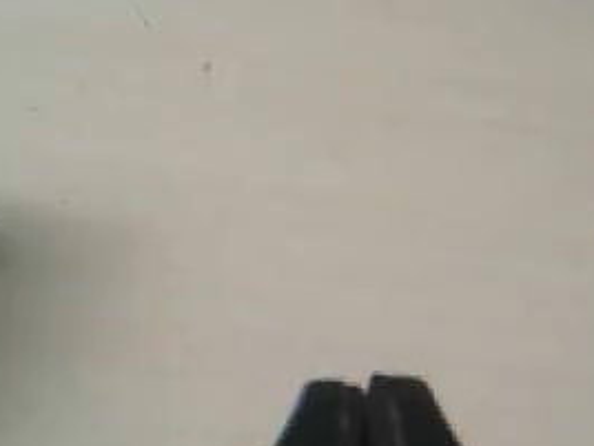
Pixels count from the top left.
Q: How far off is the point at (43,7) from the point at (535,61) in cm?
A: 24.4
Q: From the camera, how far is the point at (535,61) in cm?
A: 53.6
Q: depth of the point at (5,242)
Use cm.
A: 40.6
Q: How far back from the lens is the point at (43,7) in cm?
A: 54.0
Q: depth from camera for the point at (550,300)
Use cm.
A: 40.1
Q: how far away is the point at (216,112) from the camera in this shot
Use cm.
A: 48.0
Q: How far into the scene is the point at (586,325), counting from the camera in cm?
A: 39.2
